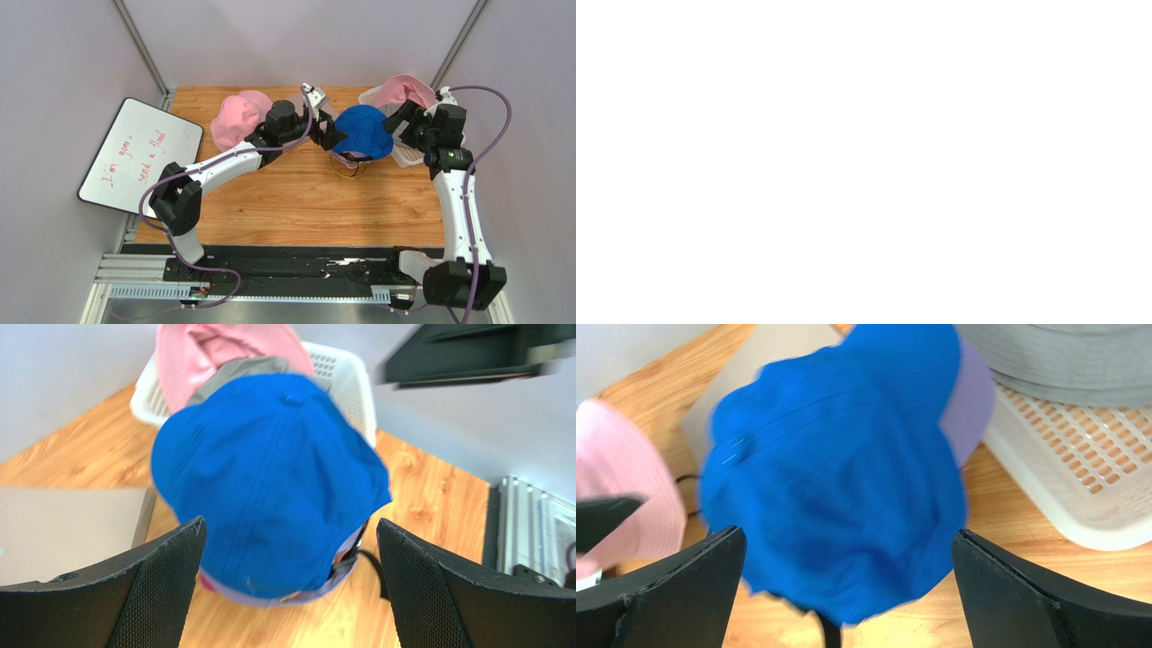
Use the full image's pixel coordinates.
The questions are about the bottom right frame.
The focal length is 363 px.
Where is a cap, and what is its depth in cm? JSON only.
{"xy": [838, 460], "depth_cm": 21.3}
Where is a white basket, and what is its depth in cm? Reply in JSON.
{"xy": [1100, 485], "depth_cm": 33.2}
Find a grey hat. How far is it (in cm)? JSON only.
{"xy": [1083, 342], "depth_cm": 32.8}
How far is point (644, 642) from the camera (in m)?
0.080
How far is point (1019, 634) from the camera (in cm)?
8.8
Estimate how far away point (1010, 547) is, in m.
0.366
